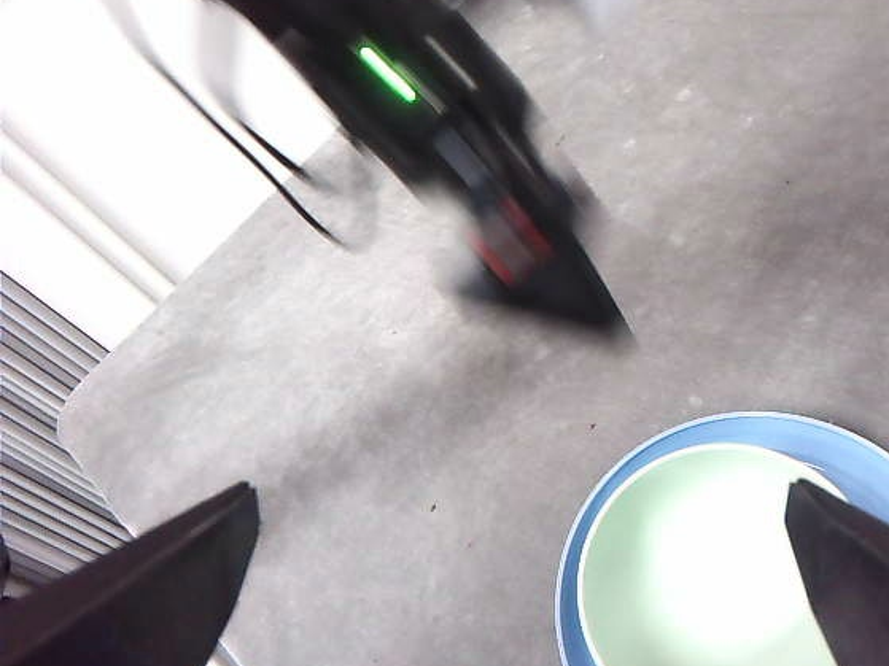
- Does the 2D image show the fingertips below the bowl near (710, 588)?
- no
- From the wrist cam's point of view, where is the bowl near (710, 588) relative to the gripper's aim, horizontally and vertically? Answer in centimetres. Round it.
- right: 10 cm and down: 20 cm
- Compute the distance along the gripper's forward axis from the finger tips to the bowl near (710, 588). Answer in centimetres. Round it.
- about 20 cm
